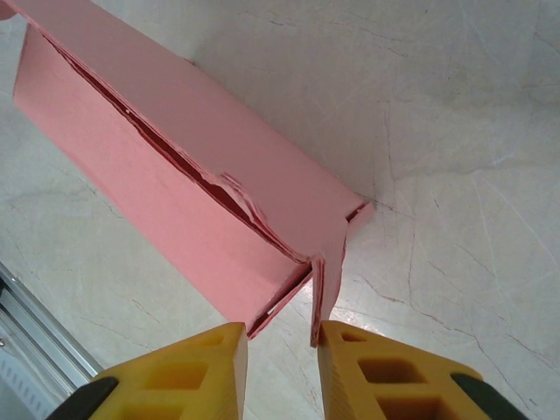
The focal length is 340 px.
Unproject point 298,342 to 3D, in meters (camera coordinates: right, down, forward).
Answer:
(0.015, 0.089, 0.232)

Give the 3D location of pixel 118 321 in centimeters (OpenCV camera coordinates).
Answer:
(-13.9, 9.8, 30.3)

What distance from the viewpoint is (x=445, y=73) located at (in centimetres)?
17.0

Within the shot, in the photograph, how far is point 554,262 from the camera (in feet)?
0.545

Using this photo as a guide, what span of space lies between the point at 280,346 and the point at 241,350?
16.6cm

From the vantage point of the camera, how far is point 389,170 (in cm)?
18.9

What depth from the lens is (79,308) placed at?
32.2 centimetres

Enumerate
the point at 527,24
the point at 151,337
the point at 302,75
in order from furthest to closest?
1. the point at 151,337
2. the point at 302,75
3. the point at 527,24

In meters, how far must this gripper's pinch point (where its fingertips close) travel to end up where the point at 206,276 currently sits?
0.041

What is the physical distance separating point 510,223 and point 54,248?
36.1 centimetres

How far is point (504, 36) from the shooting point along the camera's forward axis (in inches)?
6.24

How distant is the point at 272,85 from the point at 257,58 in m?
0.019

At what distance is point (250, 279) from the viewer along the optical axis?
11.3 centimetres

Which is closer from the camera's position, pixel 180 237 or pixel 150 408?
pixel 150 408

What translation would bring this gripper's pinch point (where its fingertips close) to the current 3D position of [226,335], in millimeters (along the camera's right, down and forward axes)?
(-13, -6, -11)

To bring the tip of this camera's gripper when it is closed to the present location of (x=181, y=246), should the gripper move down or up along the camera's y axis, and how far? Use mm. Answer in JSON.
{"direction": "up", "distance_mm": 22}

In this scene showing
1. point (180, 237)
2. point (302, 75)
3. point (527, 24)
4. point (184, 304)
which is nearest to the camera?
point (180, 237)

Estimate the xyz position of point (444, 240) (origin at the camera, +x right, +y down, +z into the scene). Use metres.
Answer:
(0.091, 0.016, 0.184)

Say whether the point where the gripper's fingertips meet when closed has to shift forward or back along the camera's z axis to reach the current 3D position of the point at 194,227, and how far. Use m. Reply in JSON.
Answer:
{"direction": "forward", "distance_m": 0.024}

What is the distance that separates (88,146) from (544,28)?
203 mm

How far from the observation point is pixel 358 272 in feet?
0.678

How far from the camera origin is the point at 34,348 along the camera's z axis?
0.367 metres

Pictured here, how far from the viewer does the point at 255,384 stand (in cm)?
25.3

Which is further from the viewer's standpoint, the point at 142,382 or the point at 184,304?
the point at 184,304

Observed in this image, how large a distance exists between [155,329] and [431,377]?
0.879 ft

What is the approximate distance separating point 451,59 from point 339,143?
0.069 m
